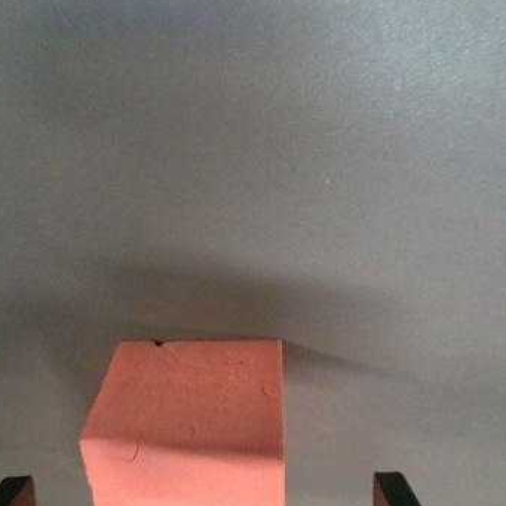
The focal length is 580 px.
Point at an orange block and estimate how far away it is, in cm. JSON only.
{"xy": [183, 435], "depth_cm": 16.1}
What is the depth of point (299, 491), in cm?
23.3
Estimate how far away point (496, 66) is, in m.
0.169
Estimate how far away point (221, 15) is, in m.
0.167
